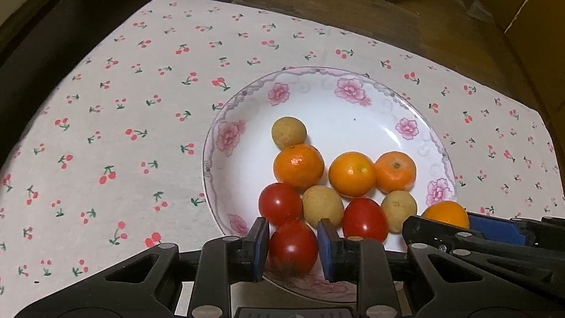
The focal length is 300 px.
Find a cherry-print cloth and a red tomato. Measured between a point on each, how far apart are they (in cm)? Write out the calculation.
Cherry-print cloth: at (102, 180), depth ≈ 19.2 cm
Red tomato: at (280, 203), depth ≈ 17.9 cm
Offset in the image plane ≈ 13.9 cm
Depth offset = 19.2 - 17.9 = 1.3 cm
Distance = sqrt(offset in the image plane^2 + depth offset^2) = sqrt(13.9^2 + 1.3^2) = 14.0 cm
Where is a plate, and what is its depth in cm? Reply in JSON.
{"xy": [346, 110], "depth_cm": 25.3}
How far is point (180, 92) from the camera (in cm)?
24.9
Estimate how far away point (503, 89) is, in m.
0.819
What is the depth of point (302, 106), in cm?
24.7
